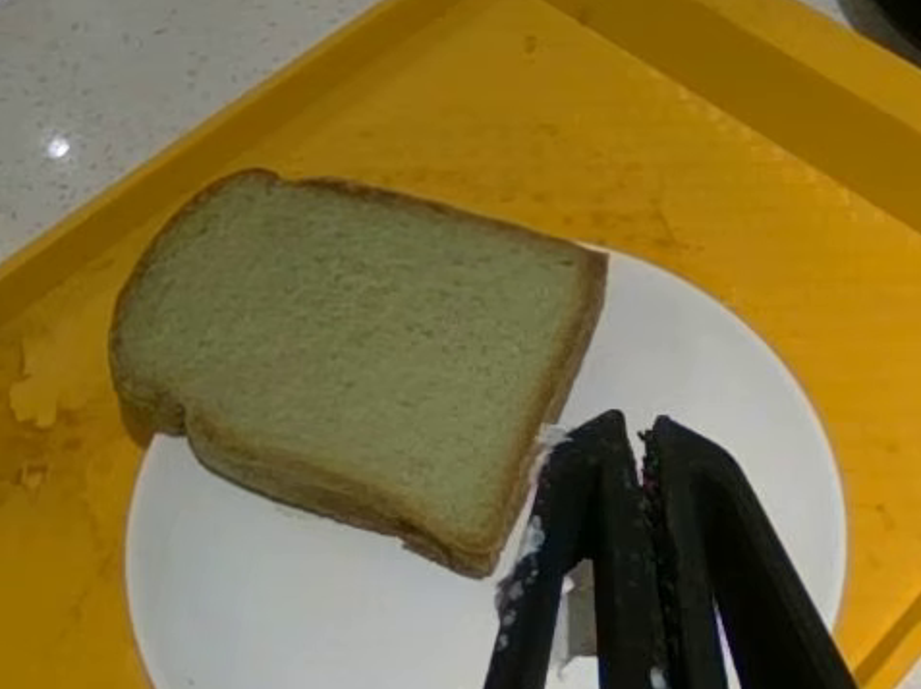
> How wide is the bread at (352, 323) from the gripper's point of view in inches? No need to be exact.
5 inches
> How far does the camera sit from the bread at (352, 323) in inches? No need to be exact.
15 inches
